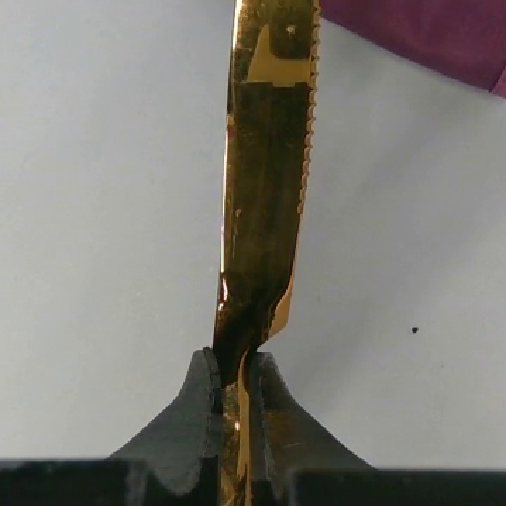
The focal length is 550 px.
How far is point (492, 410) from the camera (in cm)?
21.9
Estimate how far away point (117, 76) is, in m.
0.208
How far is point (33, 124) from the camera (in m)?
0.211
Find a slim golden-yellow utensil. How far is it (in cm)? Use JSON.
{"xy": [275, 16], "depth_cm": 12.0}
